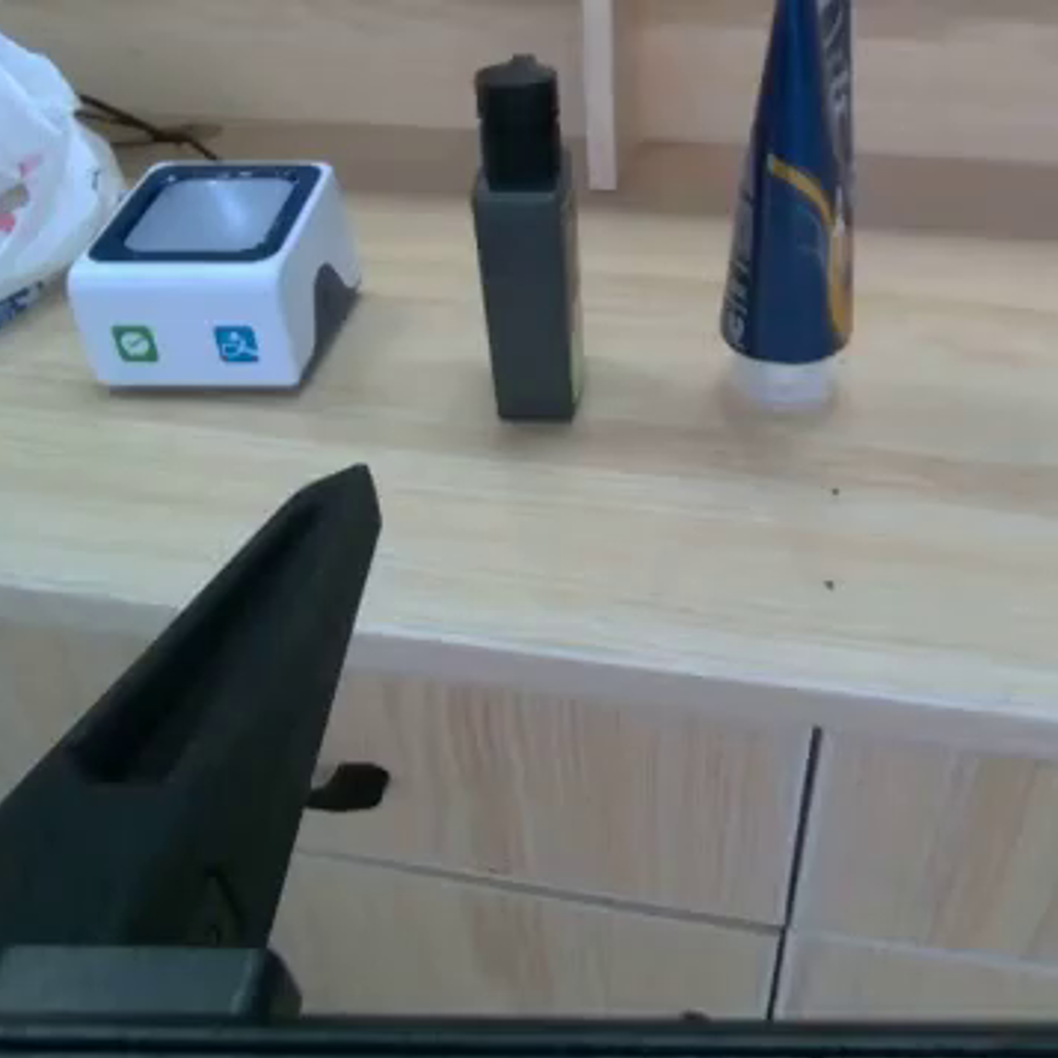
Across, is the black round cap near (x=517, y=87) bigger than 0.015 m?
Yep.
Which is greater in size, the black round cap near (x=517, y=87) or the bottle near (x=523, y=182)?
The bottle.
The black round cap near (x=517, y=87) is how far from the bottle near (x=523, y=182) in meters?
Around 0.034 m.
